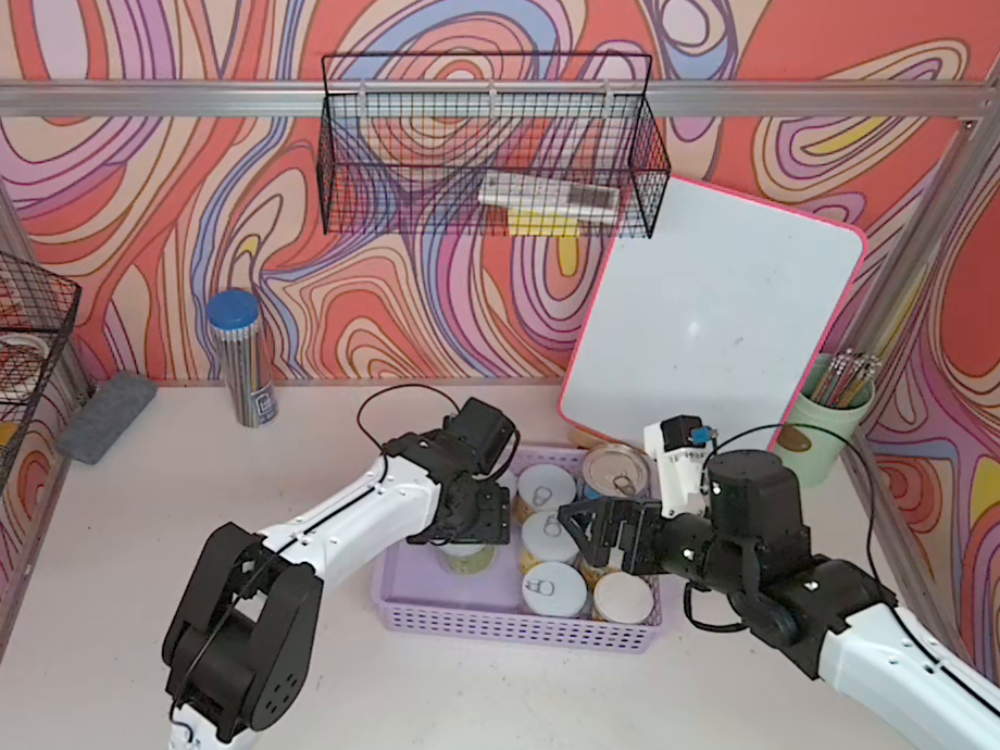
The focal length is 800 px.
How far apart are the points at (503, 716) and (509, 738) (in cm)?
2.6
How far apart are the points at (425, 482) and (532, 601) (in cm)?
30.7
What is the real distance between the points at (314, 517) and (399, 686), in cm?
38.6
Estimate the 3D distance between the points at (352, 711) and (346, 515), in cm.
37.4
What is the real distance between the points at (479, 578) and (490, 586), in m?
0.020
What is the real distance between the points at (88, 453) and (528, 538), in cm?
62.5
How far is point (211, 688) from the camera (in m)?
0.582
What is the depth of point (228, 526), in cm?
58.1
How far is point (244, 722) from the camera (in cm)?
56.1
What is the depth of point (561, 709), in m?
0.909
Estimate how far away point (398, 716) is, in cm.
90.9
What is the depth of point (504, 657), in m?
0.943
